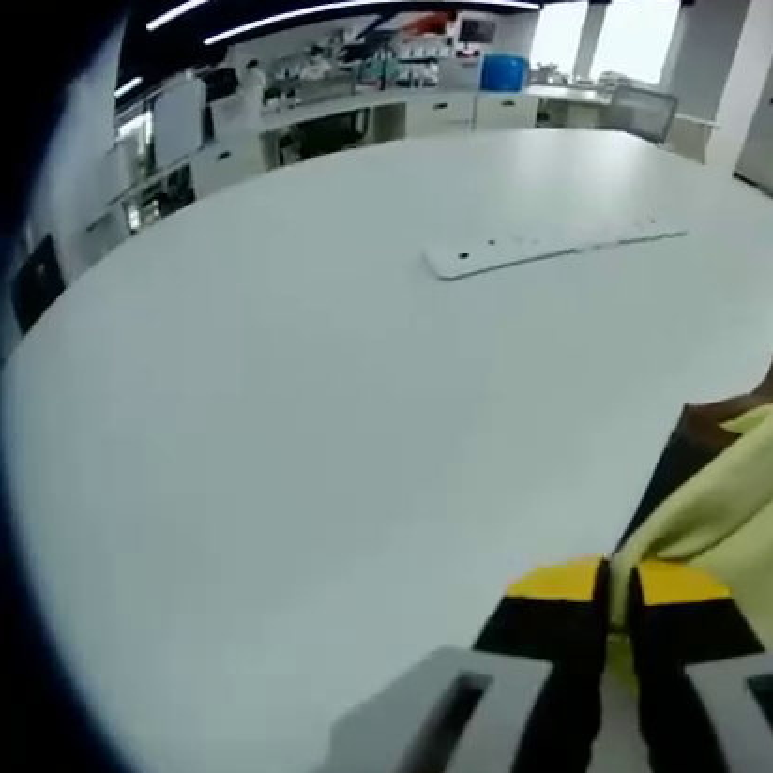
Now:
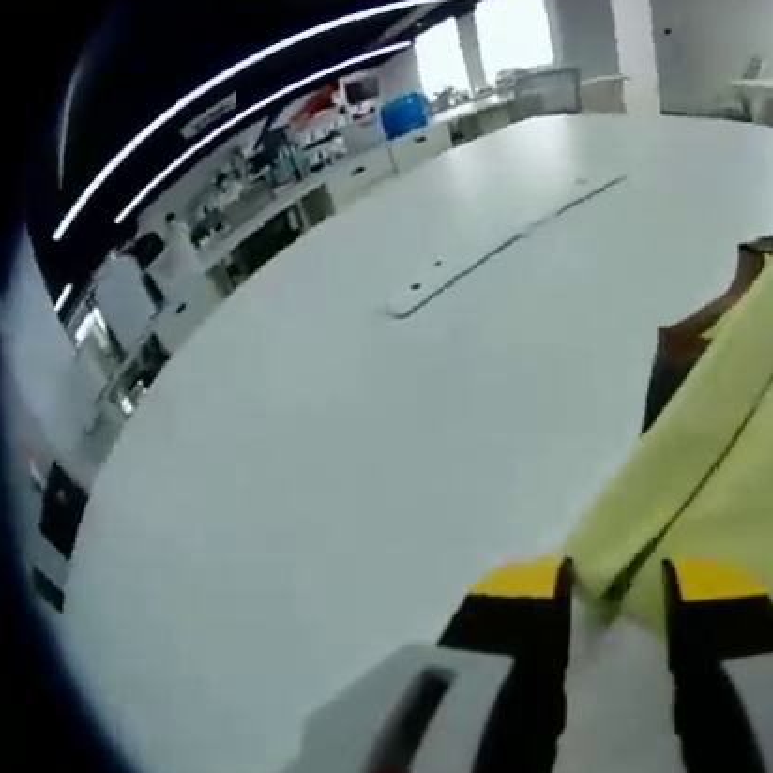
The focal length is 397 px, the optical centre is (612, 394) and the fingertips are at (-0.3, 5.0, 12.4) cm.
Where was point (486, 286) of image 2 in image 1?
[534, 283]
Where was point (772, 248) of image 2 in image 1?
out of view
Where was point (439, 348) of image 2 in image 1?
[470, 330]
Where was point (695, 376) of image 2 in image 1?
[723, 461]
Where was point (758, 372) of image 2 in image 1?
out of view
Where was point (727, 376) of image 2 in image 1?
[751, 471]
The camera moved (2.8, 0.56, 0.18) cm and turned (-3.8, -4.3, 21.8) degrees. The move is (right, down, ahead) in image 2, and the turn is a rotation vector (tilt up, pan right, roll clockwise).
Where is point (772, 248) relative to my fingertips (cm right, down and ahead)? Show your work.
In image 1: out of view, so can't triangulate
Estimated depth: about 26.3 cm
Right of the camera: about 11.8 cm
Down from the camera: about -10.8 cm
Offset = (right, down, depth) - fingertips = (11.8, -10.8, 26.3) - (-0.3, 5.0, 12.4) = (12.1, -15.8, 13.9) cm
Between the fingers? no
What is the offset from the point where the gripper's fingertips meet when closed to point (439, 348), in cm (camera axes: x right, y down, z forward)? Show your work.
In image 1: (470, 330)
Lens distortion: too large to triangulate
Estimated depth: about 24.0 cm
Right of the camera: about -11.3 cm
Down from the camera: about -3.0 cm
Offset = (right, down, depth) - fingertips = (-11.3, -3.0, 24.0) - (-0.3, 5.0, 12.4) = (-11.0, -8.0, 11.6) cm
Between the fingers? no
